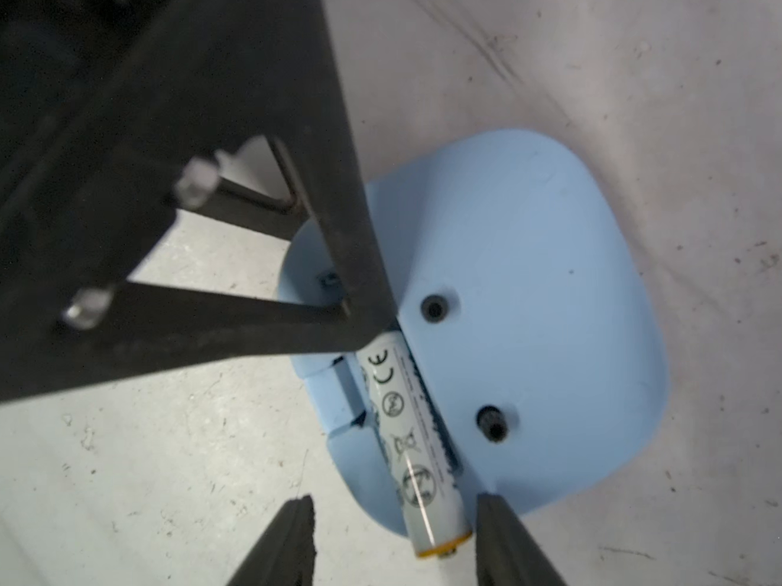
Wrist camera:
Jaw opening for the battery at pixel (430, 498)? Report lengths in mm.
14 millimeters

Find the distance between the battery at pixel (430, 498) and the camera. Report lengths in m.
0.090 meters

